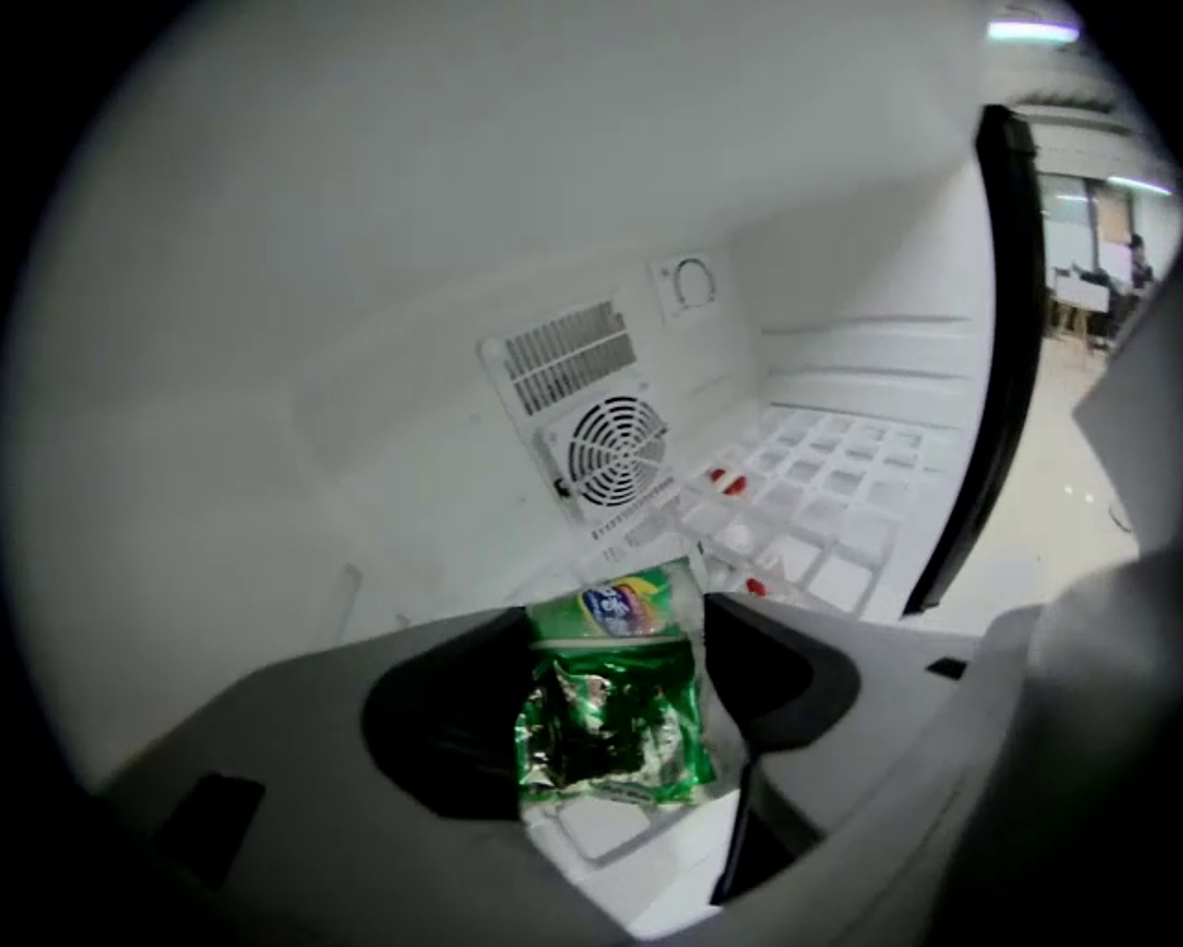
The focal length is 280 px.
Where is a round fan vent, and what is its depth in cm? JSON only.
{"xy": [618, 448], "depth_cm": 18.9}
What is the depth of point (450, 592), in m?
0.15
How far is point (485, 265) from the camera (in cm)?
10.6
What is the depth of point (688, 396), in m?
0.21
